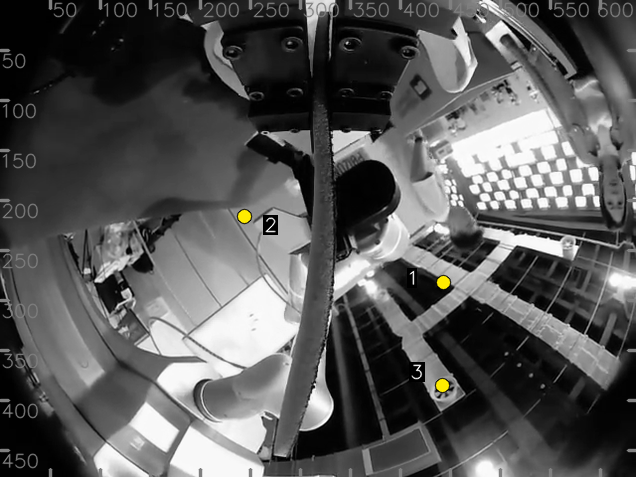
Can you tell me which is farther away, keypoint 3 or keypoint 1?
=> Keypoint 1
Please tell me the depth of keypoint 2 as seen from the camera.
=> 2.08 meters
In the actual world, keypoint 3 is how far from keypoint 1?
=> 3.04 meters
